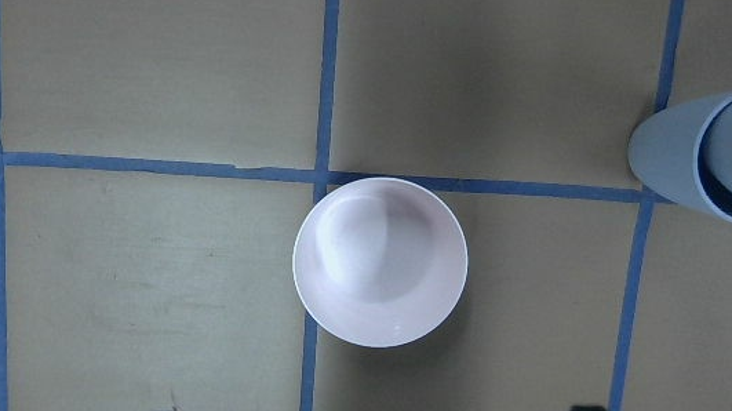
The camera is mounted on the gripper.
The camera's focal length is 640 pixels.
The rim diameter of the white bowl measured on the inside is 11 cm.
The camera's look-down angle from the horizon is 79 degrees.
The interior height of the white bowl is 4 cm.
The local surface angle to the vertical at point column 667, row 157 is 4 degrees.
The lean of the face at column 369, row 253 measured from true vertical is 89 degrees.
